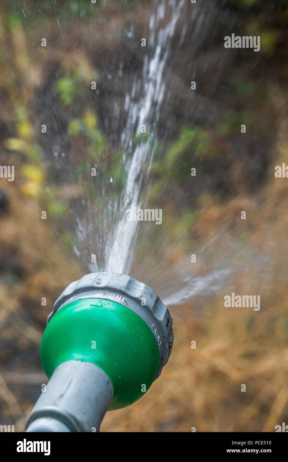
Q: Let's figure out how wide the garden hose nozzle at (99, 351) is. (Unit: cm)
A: 5.6 centimetres
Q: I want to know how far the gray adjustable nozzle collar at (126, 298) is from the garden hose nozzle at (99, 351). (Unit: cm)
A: 3.3 centimetres
